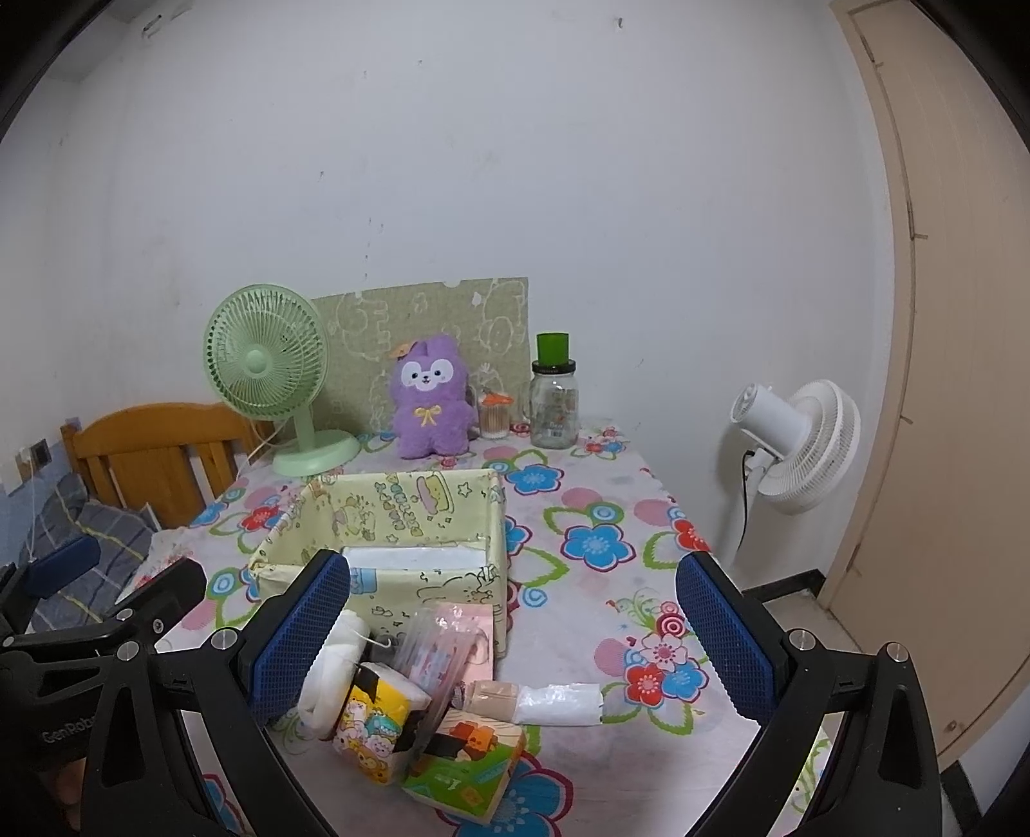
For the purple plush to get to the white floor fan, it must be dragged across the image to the right.
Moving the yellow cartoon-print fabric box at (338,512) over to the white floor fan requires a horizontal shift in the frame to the right.
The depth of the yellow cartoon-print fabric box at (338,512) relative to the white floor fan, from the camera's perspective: closer.
